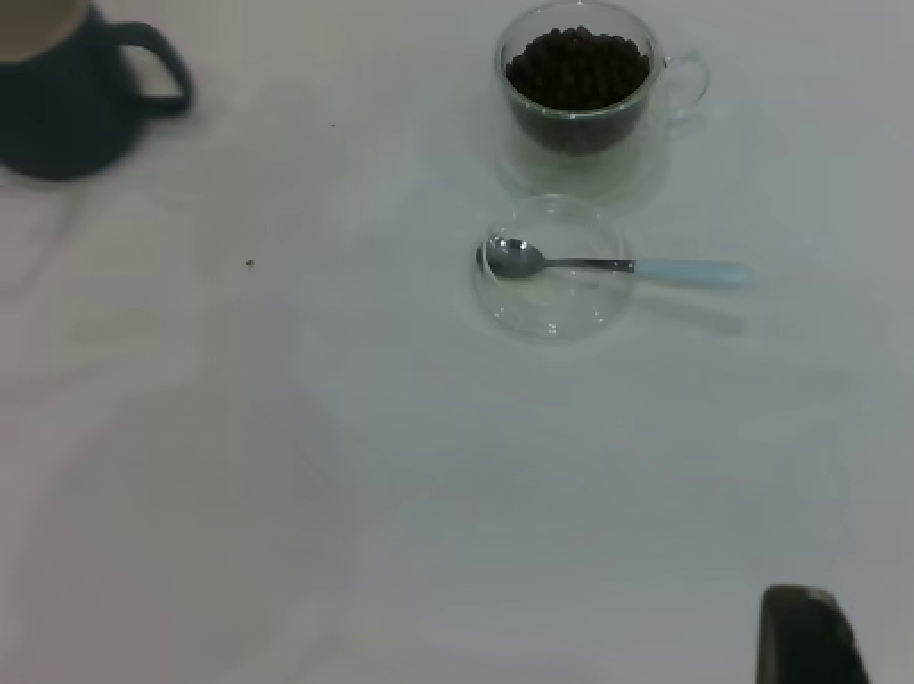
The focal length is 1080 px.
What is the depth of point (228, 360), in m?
0.537
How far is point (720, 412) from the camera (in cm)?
52.1
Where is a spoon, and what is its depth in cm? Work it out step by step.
Pixel: (512, 259)
Edge pixels: (476, 253), (745, 285)
Apparent span = √((745 − 476)² + (285 − 253)²) = 271 px
Physical span ≈ 14.1 cm
Distance from the camera = focal length × physical span ÷ apparent span = 1080 × 14.1 ÷ 271 = 56.2 cm
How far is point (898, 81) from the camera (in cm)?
63.0
